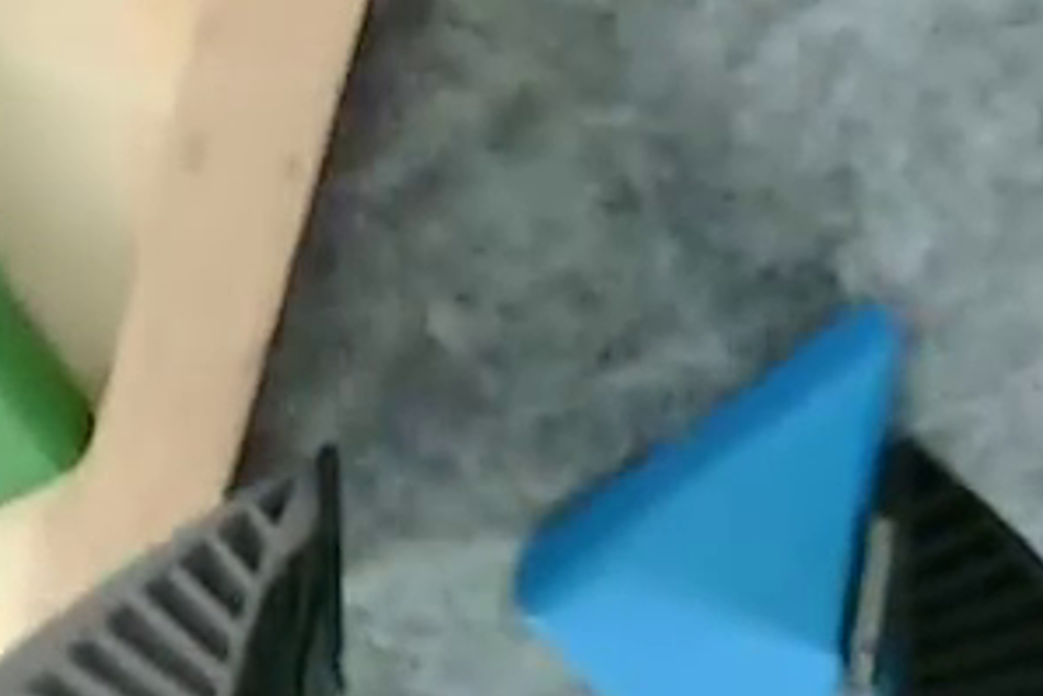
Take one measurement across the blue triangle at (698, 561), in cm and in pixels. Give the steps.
Actual span ≈ 2.3 cm
Edges: (537, 535), (851, 587)
Span in pixels = √((851 − 537)² + (587 − 535)²) = 318 px
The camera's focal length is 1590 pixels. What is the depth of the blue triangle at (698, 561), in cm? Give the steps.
Depth = focal length × actual span / span in pixels = 1590 × 2.3 / 318 = 11.5 cm
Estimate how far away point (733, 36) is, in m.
0.103
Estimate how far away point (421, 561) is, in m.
0.121
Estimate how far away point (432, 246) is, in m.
0.109
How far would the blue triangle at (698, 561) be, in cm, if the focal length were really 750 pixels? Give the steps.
Depth = focal length × actual span / span in pixels = 750 × 2.3 / 318 = 5.4 cm
